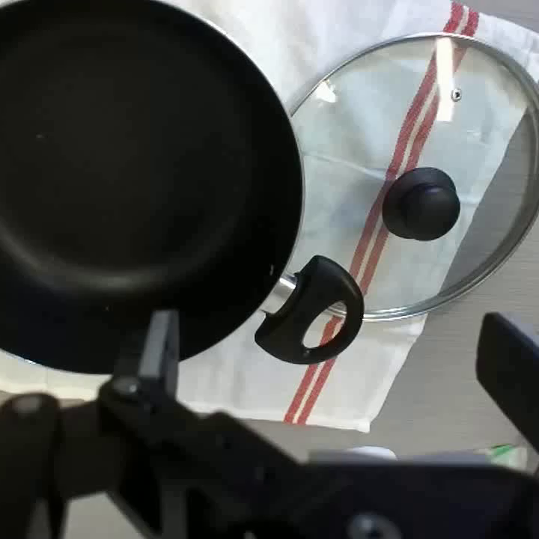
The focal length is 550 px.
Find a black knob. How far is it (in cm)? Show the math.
Pixel: (422, 204)
Opposite edges: (421, 168), (421, 239)
Span in pixels = 239 - 168 = 71 px
Real span ≈ 5.7 cm
Distance from the camera = focal length · real span / span in pixels = 550 · 5.7 / 71 = 44.2 cm
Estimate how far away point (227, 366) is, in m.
0.537
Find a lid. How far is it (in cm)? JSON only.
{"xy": [422, 122], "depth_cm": 44.3}
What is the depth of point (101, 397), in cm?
11.4
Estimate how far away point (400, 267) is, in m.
0.503
